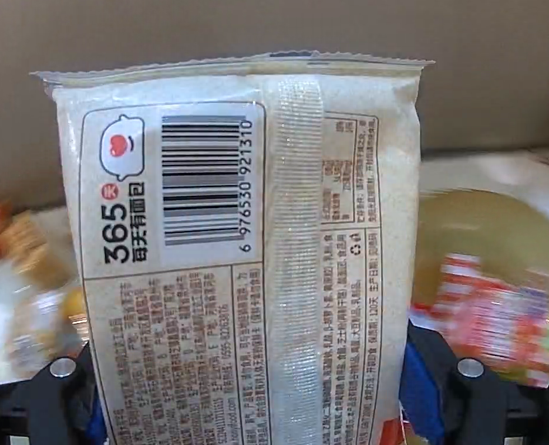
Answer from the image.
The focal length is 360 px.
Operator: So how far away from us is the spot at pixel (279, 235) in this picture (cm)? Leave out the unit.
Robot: 8
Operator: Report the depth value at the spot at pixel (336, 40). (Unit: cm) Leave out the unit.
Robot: 27
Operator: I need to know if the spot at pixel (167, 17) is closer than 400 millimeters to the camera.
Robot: Yes
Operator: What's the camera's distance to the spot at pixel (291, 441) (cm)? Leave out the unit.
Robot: 8
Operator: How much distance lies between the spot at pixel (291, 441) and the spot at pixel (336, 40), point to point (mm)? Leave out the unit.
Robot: 281
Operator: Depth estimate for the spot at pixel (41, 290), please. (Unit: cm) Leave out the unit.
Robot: 30
